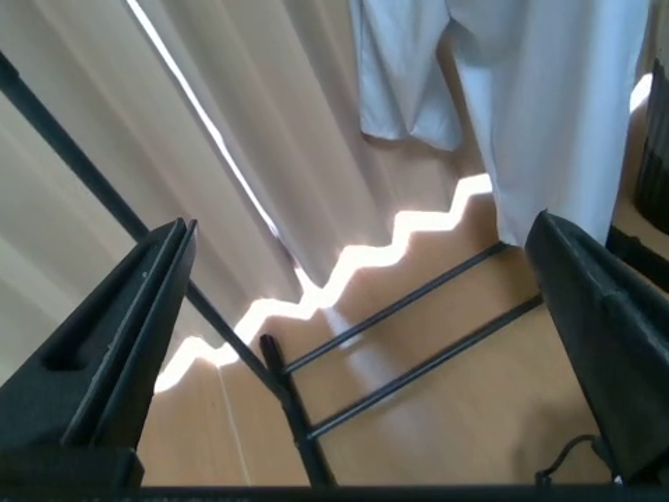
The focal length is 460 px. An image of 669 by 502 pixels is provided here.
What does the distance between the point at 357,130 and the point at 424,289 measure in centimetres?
37.5

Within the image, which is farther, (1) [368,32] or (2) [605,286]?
(1) [368,32]

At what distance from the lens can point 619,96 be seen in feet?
1.469

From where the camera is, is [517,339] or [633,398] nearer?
[633,398]

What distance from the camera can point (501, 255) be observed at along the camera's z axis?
102.8 centimetres

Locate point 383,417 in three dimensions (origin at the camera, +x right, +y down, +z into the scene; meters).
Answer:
(0.095, 0.322, 0.885)

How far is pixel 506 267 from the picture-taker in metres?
1.006

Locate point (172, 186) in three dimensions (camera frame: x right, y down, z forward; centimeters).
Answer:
(-32.1, -12.8, 90.4)

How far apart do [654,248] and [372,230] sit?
1.967 feet

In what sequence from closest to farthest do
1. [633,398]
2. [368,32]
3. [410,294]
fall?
[633,398] → [368,32] → [410,294]

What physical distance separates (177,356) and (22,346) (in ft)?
1.085

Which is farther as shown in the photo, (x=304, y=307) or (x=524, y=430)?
(x=304, y=307)

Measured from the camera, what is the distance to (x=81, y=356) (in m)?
0.132

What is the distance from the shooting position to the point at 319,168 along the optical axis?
3.295 ft

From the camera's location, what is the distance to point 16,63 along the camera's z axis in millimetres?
701

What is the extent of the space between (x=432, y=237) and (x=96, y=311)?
101.8 cm

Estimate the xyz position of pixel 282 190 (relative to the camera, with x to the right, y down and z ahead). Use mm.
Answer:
(-113, -131, 997)

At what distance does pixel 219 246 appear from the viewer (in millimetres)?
1020

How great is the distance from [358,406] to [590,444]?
401 mm

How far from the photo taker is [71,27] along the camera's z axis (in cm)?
70.7

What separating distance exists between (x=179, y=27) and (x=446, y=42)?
1.440 ft

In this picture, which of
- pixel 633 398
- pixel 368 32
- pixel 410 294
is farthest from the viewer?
pixel 410 294

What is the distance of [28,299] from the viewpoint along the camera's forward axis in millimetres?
944
